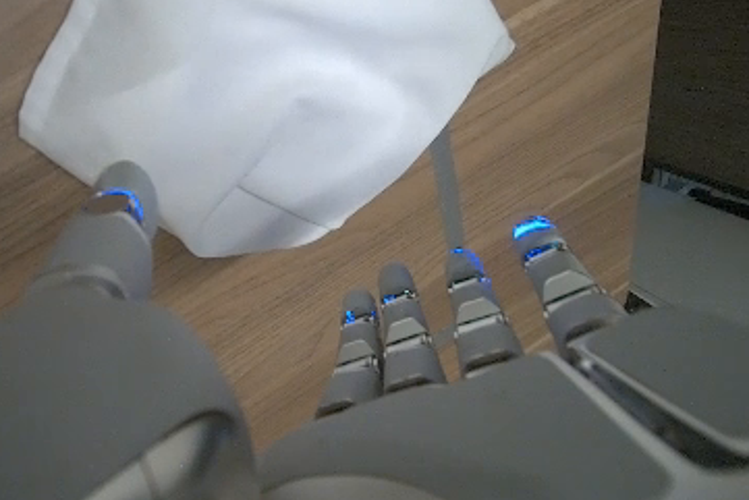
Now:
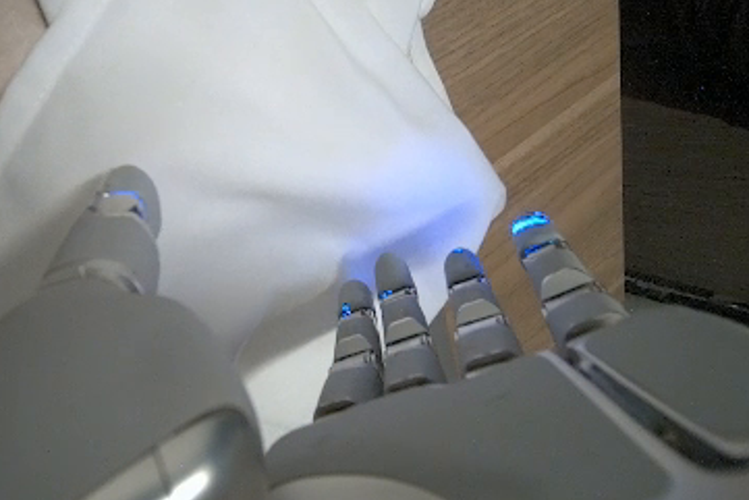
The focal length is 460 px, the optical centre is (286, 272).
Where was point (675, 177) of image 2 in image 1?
out of view
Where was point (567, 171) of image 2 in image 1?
[594, 30]
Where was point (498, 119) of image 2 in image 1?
out of view
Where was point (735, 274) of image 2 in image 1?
out of view
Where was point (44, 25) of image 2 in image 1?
out of view
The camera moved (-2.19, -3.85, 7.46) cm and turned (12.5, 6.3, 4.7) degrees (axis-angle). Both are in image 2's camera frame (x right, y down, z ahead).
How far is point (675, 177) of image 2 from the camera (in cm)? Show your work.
In image 1: out of view, so can't triangulate
Depth ≈ 138.7 cm
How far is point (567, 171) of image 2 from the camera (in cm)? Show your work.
In image 1: (594, 30)
Lens distortion: small, but non-square pixels can throw off triangulation
Depth ≈ 34.4 cm
